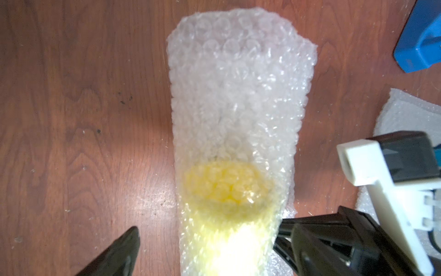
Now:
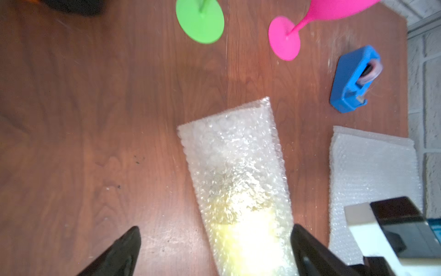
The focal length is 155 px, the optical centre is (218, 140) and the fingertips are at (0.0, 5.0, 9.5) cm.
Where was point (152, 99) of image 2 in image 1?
[143, 12]
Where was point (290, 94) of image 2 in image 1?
[341, 34]
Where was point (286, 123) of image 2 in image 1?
[328, 76]
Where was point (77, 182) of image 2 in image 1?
[43, 116]
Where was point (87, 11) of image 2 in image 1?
out of view
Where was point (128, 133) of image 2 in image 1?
[110, 59]
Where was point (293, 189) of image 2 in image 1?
[320, 164]
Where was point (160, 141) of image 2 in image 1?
[155, 78]
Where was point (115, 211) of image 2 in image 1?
[95, 161]
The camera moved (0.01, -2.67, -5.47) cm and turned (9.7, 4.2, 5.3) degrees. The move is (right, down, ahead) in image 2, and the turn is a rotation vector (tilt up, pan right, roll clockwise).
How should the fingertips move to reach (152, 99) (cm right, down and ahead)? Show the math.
In image 1: (143, 12)
Lens distortion: small
Corrected for the turn = (143, 12) rotated by (-9.7, -4.2, -5.3) degrees = (128, 54)
Parallax in y = 54 - 99 = -45 px
Pixels from centre = 54 - 140 = -86 px
Depth = (focal length * move down - pixels from centre * move ahead) / parallax = (155 * (-2.67) - (-86) * (-5.47)) / (-45) = (-413.85 - 470.42) / (-45) = -884.27 / (-45) = 19.7 cm
Right of the camera: about -8.3 cm
Down from the camera: about -4.8 cm
Offset = (right, down, depth) - fingertips = (-8.3, -4.8, 19.7) - (0.0, 5.0, 9.5) = (-8.3, -9.8, 10.2) cm
Between the fingers? no
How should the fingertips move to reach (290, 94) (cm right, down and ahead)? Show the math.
In image 1: (341, 34)
Lens distortion: small
Corrected for the turn = (341, 34) rotated by (-9.7, -4.2, -5.3) degrees = (306, 64)
Parallax in y = 64 - 94 = -30 px
Pixels from centre = 64 - 140 = -76 px
Depth = (focal length * move down - pixels from centre * move ahead) / parallax = (155 * (-2.67) - (-76) * (-5.47)) / (-30) = (-413.85 - 415.72) / (-30) = -829.57 / (-30) = 27.7 cm
Right of the camera: about 12.9 cm
Down from the camera: about -7.7 cm
Offset = (right, down, depth) - fingertips = (12.9, -7.7, 27.7) - (0.0, 5.0, 9.5) = (12.9, -12.7, 18.2) cm
Between the fingers? no
